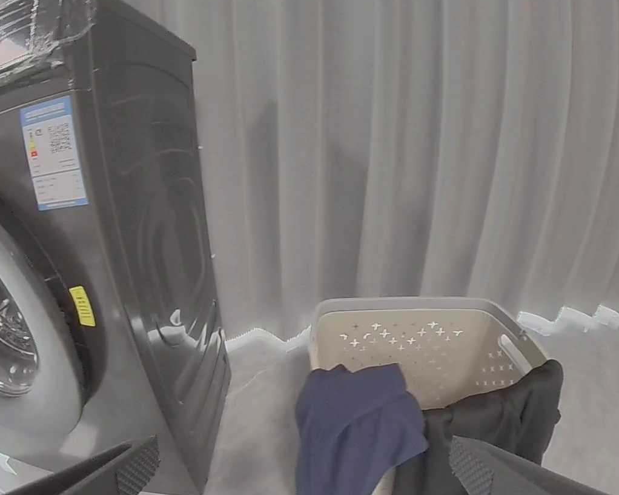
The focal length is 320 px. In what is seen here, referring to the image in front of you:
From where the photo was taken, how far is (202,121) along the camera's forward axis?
2.412 ft

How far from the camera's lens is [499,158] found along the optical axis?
80.3 centimetres

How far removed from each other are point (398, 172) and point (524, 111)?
422 millimetres

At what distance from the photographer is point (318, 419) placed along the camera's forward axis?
0.340 m

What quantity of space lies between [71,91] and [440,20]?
806mm

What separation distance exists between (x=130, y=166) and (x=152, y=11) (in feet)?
1.997

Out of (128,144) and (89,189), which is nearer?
(89,189)

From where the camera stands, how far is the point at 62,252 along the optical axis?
0.957 feet

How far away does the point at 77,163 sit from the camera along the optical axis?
0.259 metres

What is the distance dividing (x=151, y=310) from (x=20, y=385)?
288 millimetres

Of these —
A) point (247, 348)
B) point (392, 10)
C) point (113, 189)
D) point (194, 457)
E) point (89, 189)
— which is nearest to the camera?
point (89, 189)

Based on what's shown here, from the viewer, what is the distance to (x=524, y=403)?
0.348 metres

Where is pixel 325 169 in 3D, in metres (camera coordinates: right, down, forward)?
(0.045, -0.217, 0.876)

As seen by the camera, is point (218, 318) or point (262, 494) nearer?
point (262, 494)

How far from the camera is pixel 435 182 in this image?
80.3 cm

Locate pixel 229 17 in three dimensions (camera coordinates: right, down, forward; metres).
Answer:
(-0.195, -0.587, 0.699)

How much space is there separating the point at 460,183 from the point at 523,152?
9.00 inches

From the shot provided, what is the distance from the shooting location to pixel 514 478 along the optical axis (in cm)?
6.3

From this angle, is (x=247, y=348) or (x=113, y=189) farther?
(x=247, y=348)

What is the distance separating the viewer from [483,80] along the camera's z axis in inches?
30.02

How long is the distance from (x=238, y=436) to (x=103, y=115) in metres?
0.695

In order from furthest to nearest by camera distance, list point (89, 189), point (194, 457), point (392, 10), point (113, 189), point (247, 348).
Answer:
point (247, 348) → point (392, 10) → point (194, 457) → point (113, 189) → point (89, 189)

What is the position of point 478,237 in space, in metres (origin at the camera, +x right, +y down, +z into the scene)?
(0.506, -0.038, 0.894)
